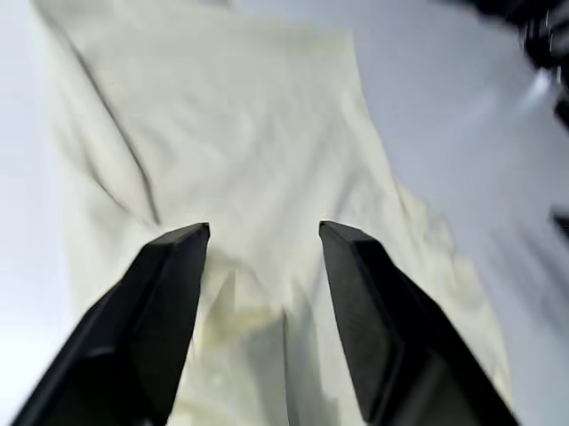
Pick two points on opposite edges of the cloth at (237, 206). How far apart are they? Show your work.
Physical size ≈ 29.6 cm
Edges: (63, 229), (400, 185)
Size in pixels = √((400 − 63)² + (229 − 185)²) = 340 px
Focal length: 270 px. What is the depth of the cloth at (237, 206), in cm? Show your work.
Distance = focal length × physical size / size in pixels = 270 × 29.6 / 340 = 23.5 cm
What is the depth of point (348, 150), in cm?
29.2
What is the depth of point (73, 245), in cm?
15.8
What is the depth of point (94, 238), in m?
0.16
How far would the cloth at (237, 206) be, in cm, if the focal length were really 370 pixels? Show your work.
Distance = focal length × physical size / size in pixels = 370 × 29.6 / 340 = 32.2 cm
